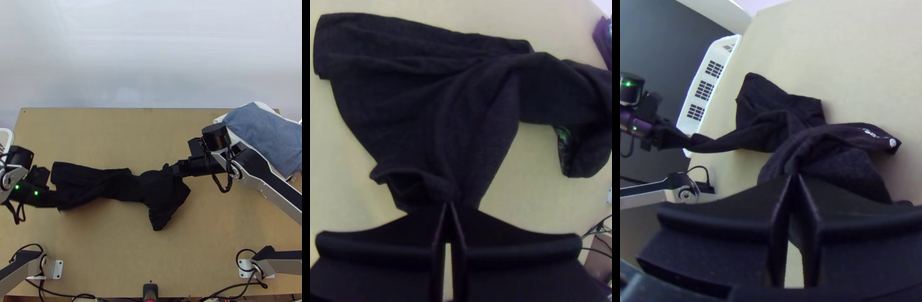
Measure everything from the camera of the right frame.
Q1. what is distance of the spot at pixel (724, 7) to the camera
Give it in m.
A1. 0.992m

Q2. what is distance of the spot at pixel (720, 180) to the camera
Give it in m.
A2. 0.542m

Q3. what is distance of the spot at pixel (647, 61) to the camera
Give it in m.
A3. 1.145m

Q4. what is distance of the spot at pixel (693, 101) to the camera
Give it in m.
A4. 1.025m

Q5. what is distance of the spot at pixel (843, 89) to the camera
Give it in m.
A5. 0.305m

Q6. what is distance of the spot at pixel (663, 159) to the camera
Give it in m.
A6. 1.417m

